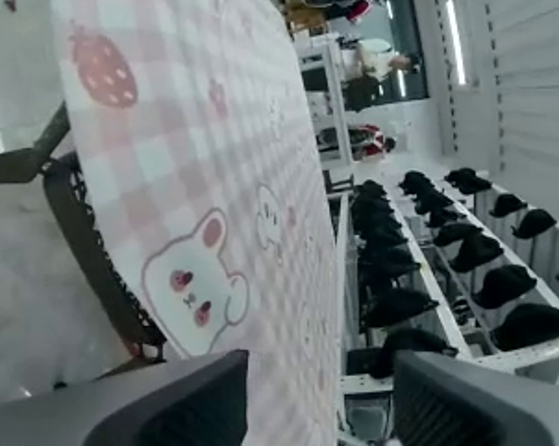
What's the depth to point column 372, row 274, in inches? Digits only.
46.7

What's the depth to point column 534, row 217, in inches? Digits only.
43.6

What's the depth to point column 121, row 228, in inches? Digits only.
4.6

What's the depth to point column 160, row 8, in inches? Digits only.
5.8

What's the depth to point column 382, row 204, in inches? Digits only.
71.5

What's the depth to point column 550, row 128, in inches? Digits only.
79.3

